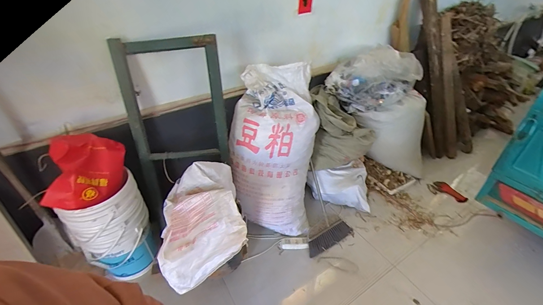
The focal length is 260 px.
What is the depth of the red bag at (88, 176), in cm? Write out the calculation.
Edges: (48, 153), (125, 153)
Real span: about 32.9 cm
Span in the image = 125 - 48 = 77 px
Distance from the camera = focal length * real span / span in the image = 260 * 32.9 / 77 = 111.1 cm
